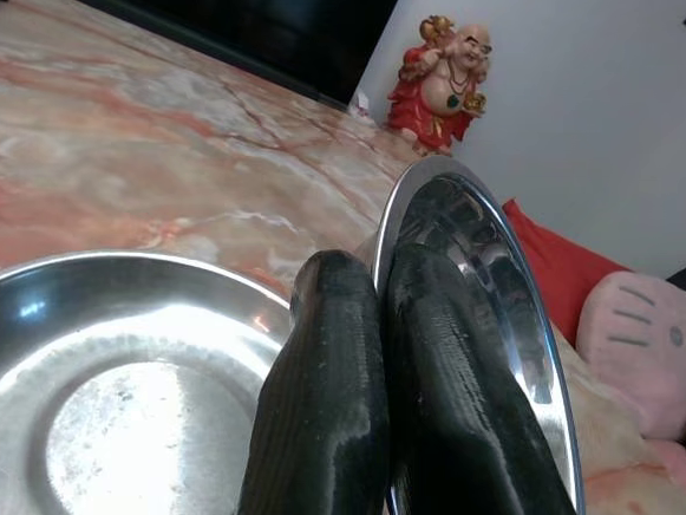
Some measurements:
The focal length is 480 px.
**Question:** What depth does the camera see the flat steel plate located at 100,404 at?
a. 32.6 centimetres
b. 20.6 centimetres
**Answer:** b.

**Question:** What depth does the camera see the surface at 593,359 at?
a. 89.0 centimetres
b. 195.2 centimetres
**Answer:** a.

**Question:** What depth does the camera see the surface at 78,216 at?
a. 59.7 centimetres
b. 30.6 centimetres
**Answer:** b.

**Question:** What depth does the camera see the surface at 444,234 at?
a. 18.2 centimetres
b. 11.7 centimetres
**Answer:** a.

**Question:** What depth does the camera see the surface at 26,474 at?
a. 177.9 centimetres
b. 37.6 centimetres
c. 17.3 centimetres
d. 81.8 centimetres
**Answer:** c.

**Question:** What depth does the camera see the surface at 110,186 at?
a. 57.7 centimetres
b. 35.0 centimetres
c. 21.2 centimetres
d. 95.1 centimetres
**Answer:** b.

